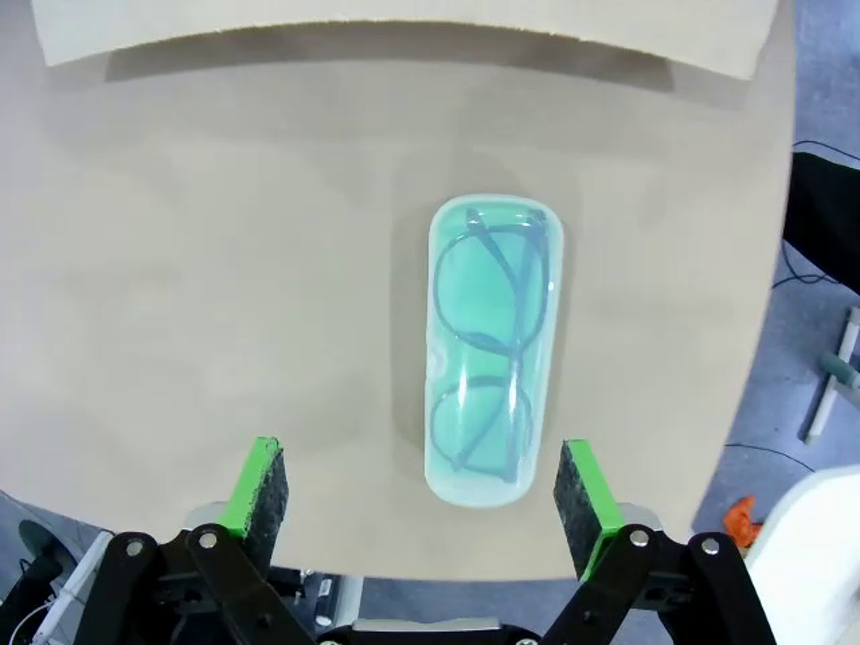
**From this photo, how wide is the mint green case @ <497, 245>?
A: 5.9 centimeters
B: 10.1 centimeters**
A

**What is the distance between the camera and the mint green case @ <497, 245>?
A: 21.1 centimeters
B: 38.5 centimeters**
A

